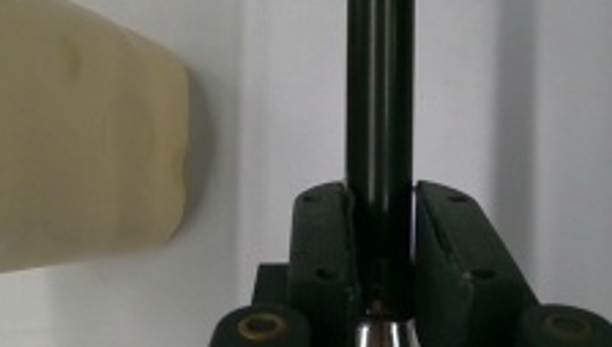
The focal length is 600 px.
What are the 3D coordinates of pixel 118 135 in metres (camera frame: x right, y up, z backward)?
(-0.058, 0.012, -0.187)

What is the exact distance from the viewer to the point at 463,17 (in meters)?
0.203

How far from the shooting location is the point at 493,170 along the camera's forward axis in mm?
198

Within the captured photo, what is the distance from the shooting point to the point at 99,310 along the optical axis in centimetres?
25.2

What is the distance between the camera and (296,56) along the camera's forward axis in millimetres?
224

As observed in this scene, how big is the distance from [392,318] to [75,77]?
12.2 cm

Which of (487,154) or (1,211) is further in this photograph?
(487,154)

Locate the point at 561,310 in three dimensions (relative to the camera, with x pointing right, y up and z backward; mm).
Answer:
(32, -17, -72)

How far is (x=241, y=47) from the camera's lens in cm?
23.3

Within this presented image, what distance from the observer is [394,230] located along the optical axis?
0.289ft

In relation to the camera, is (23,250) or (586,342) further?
(23,250)

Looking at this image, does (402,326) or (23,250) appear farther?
(23,250)

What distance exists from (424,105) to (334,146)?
0.036 meters

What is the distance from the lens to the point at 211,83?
0.237 meters

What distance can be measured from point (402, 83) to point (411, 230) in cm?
2.2

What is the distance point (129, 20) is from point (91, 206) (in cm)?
10.4

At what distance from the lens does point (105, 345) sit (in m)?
0.251
